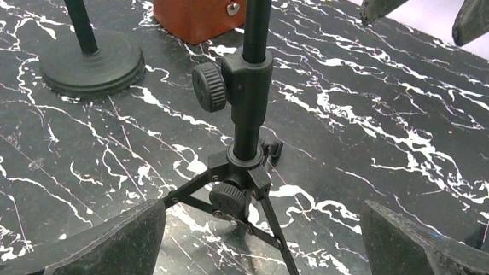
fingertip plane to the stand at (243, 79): 44 mm
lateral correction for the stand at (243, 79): 9 mm to the left
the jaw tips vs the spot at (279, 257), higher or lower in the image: higher
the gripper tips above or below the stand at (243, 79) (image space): below
